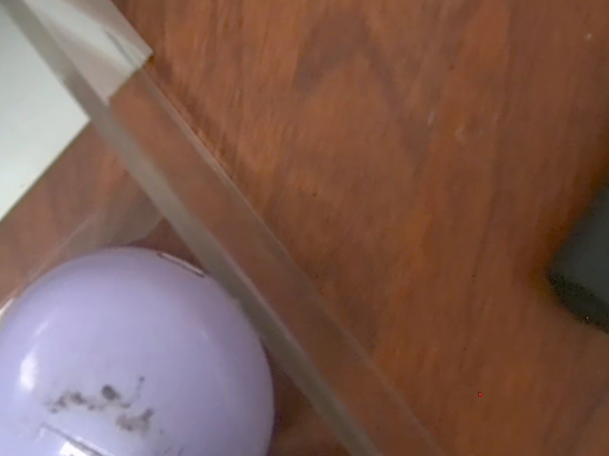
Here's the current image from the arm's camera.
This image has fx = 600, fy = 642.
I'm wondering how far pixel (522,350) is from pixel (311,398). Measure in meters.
about 0.038 meters
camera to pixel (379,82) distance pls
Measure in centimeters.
about 10.8 centimeters
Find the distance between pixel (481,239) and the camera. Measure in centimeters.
about 10.7 centimeters
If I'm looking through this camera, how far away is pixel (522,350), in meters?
about 0.107 meters
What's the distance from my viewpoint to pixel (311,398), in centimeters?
about 10.9 centimeters
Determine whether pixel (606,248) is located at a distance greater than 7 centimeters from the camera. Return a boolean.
true
